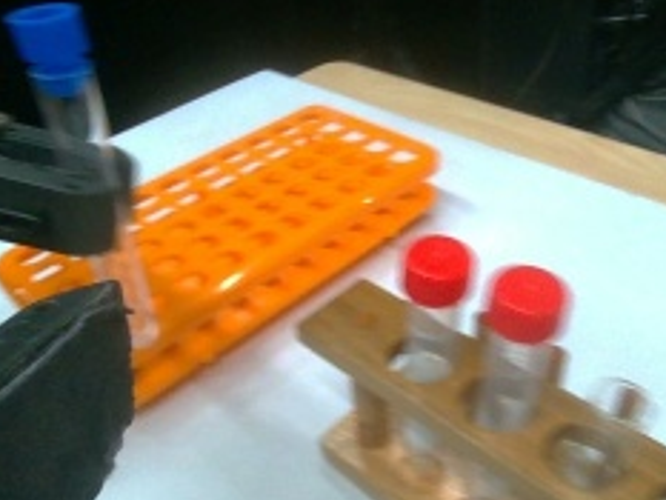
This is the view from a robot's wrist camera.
does the surface at [467, 392] exceed 0.3 meters in distance from the camera
Answer:
no
Report the point-to-point distance between the surface at [327, 318] and the surface at [181, 278]. [metres] No need to be exact.
Answer:
0.12 meters
The surface at [181, 278] — depth in metres? No need to be exact.
Answer:
0.32 meters
